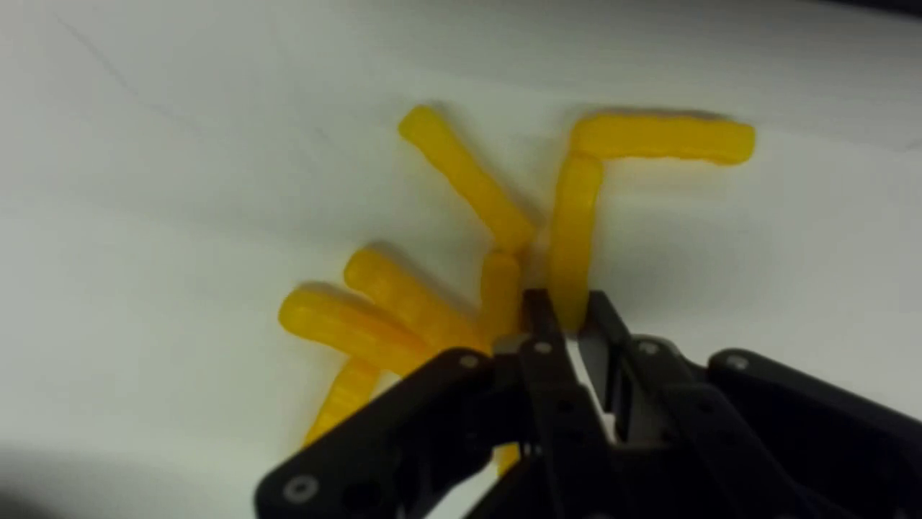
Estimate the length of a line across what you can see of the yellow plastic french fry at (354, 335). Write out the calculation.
Physical span: about 1.6 cm
Edge pixels: (347, 353), (365, 308)
Apparent span = sqrt((365 - 347)^2 + (353 - 308)^2) = 48 px
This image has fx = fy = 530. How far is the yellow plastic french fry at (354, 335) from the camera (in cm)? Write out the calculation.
Depth = focal length * physical span / apparent span = 530 * 1.6 / 48 = 17.7 cm
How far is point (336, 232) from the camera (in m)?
0.17
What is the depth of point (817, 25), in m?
0.16
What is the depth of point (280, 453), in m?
0.19
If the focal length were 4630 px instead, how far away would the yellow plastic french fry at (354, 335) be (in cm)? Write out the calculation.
Depth = focal length * physical span / apparent span = 4630 * 1.6 / 48 = 154.3 cm
